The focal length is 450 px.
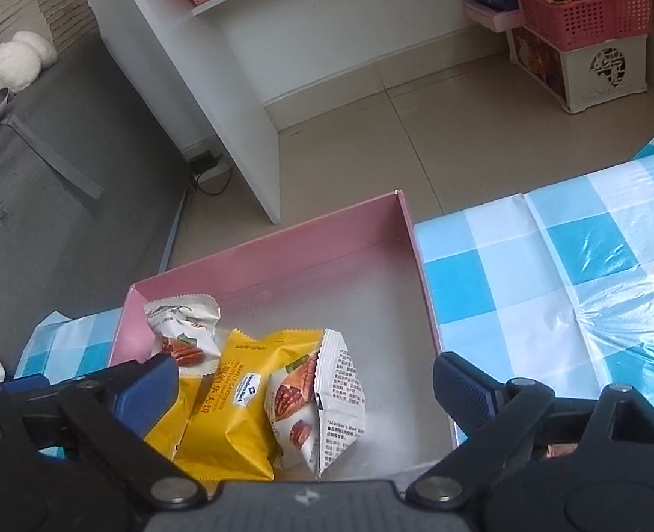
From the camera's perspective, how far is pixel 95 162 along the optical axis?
2.545 ft

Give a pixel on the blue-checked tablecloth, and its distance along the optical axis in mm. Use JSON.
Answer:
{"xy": [610, 267], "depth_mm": 261}

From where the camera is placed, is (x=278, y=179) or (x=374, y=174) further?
(x=278, y=179)

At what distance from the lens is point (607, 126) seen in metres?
0.781

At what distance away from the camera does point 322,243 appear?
0.350 m

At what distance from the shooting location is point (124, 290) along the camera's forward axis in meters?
0.779

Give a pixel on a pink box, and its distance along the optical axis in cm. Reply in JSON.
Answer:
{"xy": [285, 237], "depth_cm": 34.5}

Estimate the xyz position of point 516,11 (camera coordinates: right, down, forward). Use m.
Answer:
(0.436, -0.568, 0.829)

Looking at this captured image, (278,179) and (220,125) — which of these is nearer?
(220,125)

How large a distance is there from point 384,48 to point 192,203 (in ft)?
2.170

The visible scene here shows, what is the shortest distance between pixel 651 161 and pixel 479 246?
18.2 cm

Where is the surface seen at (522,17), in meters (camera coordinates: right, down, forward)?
(0.448, -0.555, 0.829)

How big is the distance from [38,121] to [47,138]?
0.037m

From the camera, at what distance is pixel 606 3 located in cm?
62.8

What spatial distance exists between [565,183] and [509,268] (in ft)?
0.327

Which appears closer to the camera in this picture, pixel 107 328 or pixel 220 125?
pixel 107 328

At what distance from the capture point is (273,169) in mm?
1058

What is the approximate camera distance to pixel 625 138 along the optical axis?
0.740 m

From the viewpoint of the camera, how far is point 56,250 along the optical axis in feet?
2.045
